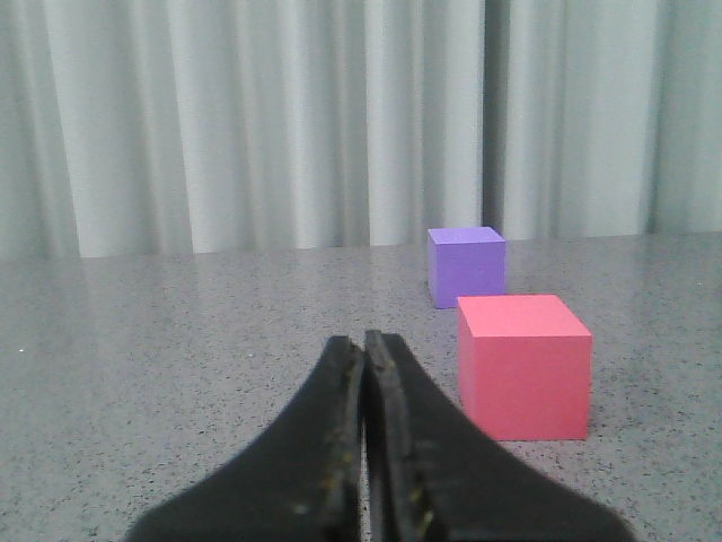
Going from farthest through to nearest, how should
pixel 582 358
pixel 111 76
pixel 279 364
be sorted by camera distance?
pixel 111 76 → pixel 279 364 → pixel 582 358

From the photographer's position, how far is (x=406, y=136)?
2.330 feet

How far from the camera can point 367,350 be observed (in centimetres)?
11.3

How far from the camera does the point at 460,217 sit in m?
0.728

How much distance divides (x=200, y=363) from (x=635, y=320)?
0.345 metres

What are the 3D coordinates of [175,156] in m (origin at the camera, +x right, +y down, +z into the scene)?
(-0.242, -0.116, 0.721)

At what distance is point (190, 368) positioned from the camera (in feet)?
1.316

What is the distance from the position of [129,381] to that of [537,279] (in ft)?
1.273

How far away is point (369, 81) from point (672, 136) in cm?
40.5

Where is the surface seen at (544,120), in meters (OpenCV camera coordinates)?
(0.233, -0.160, 0.709)

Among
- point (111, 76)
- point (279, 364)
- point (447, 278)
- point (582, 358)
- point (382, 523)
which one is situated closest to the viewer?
point (382, 523)

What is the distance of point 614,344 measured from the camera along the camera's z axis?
0.410 meters

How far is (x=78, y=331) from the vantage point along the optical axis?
481 mm

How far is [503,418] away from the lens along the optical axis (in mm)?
297

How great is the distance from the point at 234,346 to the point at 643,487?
292 mm

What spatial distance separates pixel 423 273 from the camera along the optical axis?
60.0cm

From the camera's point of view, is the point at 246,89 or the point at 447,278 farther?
the point at 246,89

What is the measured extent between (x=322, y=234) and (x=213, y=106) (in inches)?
8.28

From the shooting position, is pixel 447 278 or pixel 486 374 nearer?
pixel 486 374

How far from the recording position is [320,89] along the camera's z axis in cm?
69.4

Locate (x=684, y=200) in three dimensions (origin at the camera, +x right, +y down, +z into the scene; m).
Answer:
(0.430, -0.061, 0.745)

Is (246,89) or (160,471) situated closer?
(160,471)

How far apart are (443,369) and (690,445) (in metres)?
0.148
